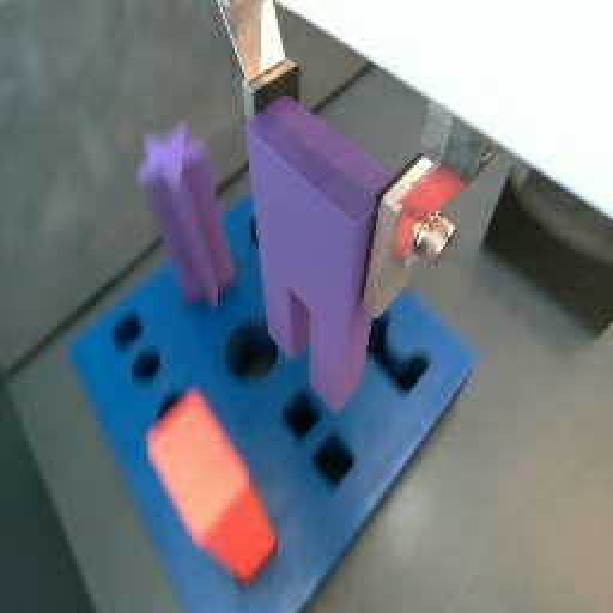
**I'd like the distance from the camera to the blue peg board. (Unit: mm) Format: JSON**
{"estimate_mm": 286}

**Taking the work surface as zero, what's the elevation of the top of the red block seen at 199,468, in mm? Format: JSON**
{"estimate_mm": 151}

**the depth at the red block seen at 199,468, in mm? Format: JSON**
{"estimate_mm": 151}

